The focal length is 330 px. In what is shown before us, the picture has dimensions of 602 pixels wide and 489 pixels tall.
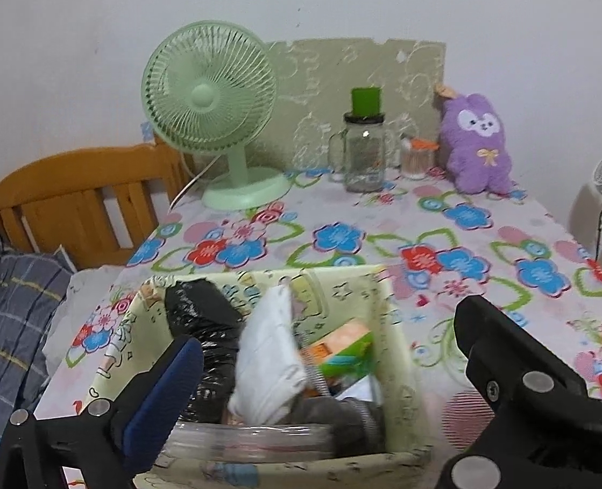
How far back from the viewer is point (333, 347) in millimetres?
226

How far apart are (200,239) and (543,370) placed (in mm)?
502

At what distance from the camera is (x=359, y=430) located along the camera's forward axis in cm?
18.5

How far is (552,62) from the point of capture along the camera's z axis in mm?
515

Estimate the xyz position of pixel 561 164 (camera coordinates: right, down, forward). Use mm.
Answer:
(668, -210, 644)

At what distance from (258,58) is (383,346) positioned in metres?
0.42

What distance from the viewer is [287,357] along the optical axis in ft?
0.64

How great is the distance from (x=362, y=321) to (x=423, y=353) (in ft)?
0.26

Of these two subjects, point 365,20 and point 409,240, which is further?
point 365,20

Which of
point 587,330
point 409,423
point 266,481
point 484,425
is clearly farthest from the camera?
point 587,330

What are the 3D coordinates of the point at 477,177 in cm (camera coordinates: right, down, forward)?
(32.5, -12.5, 54.2)

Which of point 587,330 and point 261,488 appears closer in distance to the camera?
point 261,488

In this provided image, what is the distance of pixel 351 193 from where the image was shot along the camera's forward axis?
59.6cm

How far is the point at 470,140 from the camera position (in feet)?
1.78

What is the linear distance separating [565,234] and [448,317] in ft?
1.02

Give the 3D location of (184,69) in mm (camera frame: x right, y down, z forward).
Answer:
(-176, -252, 413)

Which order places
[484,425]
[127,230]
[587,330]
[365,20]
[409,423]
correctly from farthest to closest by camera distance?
1. [127,230]
2. [365,20]
3. [587,330]
4. [484,425]
5. [409,423]

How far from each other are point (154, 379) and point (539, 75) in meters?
0.86

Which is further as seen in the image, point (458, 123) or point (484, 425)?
point (458, 123)

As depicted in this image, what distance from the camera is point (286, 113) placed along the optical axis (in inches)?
26.25

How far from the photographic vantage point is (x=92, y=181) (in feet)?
2.40

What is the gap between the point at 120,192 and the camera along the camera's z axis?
0.76 meters

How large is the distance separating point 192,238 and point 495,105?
67.8 centimetres
